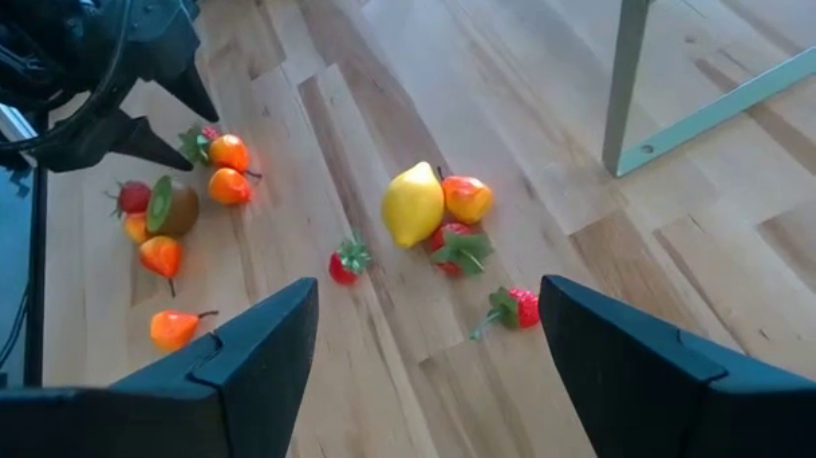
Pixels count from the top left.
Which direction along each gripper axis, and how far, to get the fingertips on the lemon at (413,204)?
0.1 cm right, 3.7 cm down, 17.4 cm forward
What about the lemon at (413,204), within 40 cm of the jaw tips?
yes
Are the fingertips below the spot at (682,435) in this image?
no
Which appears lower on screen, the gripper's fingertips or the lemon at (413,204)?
the gripper's fingertips
